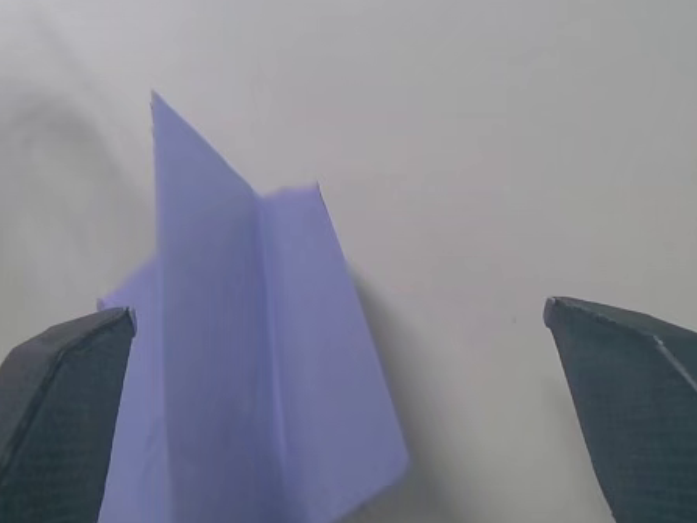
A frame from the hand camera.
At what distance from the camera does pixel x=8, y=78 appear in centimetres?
26.3
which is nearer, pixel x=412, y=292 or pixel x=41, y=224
pixel x=412, y=292
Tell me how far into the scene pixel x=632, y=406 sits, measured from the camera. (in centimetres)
8.2
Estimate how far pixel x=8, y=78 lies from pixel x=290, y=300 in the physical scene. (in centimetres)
20.4
